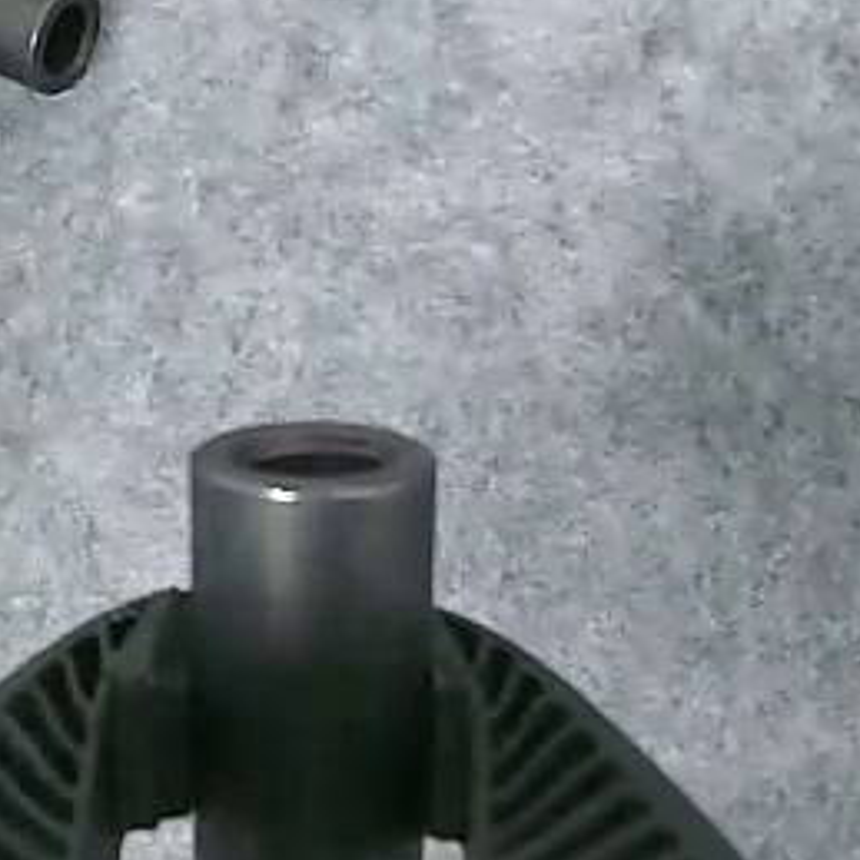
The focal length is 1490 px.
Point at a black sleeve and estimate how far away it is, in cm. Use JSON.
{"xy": [307, 649], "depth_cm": 11.5}
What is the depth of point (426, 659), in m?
0.122
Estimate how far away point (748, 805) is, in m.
0.201
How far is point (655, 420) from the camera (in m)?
0.213
